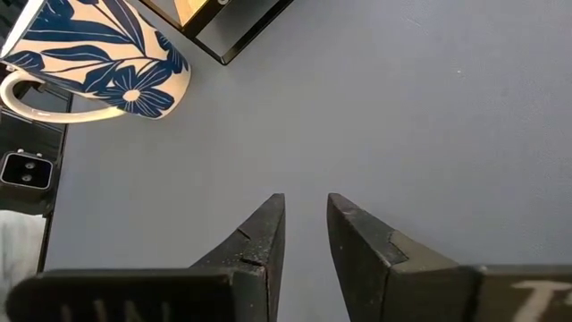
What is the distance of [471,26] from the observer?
14.1cm

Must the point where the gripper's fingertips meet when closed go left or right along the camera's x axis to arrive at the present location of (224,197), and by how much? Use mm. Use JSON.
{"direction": "left", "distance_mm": 51}

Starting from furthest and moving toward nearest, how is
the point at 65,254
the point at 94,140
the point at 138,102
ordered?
the point at 94,140 → the point at 65,254 → the point at 138,102

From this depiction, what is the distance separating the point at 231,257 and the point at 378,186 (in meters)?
0.10

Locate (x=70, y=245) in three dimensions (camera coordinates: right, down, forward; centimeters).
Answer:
(-22.9, 9.2, 30.7)

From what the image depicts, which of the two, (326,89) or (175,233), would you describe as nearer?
(326,89)

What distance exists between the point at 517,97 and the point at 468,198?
47mm

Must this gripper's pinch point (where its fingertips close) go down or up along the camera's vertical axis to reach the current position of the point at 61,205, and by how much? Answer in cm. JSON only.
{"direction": "down", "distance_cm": 3.9}

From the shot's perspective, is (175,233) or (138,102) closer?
(175,233)

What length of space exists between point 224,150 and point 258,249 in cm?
15.7

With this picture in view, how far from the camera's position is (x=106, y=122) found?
0.37 metres

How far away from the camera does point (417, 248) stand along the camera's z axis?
0.07m

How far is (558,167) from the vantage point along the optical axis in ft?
0.34

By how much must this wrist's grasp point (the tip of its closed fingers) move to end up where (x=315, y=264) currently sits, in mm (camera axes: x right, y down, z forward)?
(5, 34, 36)

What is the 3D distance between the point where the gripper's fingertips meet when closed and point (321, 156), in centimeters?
6.0

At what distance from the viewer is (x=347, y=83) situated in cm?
17.2

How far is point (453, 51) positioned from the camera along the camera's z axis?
5.56 inches

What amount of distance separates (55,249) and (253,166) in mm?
292

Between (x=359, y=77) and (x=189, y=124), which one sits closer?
(x=359, y=77)

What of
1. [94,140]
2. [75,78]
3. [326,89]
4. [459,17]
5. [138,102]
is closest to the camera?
[459,17]

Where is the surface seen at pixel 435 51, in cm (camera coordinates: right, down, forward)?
(7.6, -5.5, 14.7)

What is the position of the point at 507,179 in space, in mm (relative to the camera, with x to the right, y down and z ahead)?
(86, 8, 112)

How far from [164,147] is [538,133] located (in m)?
0.26

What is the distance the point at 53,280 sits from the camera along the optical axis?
33 millimetres

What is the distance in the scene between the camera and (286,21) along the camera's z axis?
8.85 inches

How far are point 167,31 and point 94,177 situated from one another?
0.635 feet

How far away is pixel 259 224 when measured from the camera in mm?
77
